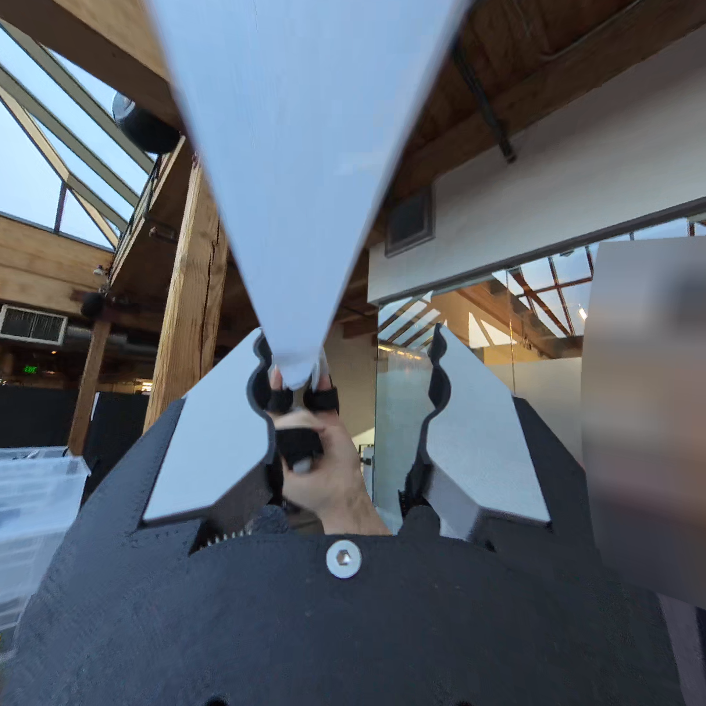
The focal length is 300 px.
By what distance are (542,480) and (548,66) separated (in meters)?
2.405

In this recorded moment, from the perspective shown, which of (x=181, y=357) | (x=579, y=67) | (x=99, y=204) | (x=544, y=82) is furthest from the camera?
(x=99, y=204)

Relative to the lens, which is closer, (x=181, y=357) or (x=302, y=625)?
(x=302, y=625)

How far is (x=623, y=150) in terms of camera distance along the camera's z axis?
133.8cm

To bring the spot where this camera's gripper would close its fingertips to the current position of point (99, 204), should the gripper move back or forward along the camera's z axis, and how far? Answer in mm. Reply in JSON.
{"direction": "forward", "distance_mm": 4213}

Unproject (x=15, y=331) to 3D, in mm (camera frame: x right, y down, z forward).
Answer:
(-4820, -302, 4237)

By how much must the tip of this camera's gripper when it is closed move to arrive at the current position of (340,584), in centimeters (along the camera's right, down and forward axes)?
(-0.1, 5.1, -10.5)

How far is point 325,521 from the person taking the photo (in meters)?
0.263

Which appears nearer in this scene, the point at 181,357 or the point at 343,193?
the point at 343,193

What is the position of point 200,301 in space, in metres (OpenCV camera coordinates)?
(-0.660, -0.222, 1.279)

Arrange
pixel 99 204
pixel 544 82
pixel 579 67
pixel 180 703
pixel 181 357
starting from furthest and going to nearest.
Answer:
1. pixel 99 204
2. pixel 544 82
3. pixel 579 67
4. pixel 181 357
5. pixel 180 703

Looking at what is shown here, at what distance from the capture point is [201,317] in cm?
127.5

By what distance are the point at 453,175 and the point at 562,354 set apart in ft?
4.383

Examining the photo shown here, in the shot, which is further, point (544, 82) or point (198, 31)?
point (544, 82)

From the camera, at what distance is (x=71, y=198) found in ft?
14.114

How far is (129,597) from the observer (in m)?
0.048

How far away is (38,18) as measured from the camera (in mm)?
1079

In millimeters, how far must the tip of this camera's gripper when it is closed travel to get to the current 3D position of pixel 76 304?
6207

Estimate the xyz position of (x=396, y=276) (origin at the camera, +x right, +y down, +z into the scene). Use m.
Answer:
(0.318, -0.560, 2.164)

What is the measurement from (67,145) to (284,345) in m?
5.430

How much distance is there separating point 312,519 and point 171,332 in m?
1.119

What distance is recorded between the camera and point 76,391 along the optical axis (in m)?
4.939

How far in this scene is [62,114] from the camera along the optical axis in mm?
3396

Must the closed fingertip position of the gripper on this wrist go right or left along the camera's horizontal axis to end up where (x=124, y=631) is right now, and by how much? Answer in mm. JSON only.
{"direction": "left", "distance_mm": 32}

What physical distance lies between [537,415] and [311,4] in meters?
0.097

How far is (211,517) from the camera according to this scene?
61 mm

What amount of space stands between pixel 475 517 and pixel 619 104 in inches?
84.70
